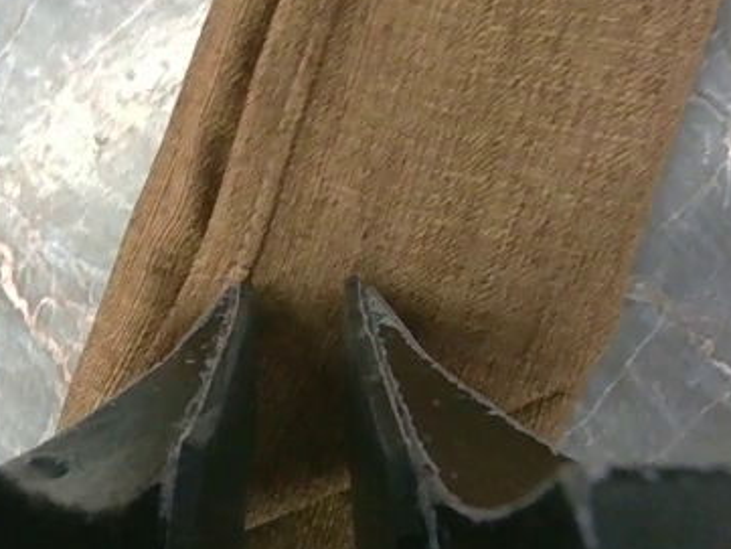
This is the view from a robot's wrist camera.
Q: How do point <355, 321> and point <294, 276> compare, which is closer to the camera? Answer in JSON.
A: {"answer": "point <355, 321>"}
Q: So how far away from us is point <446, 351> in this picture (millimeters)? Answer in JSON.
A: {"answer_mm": 157}
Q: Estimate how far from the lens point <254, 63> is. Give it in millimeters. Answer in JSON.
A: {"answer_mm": 154}
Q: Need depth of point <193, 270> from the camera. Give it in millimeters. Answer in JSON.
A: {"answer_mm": 159}
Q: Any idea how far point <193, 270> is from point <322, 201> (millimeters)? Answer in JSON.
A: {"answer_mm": 27}
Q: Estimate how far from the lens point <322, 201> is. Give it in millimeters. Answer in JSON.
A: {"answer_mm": 157}
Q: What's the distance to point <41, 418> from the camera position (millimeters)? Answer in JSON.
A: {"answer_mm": 170}
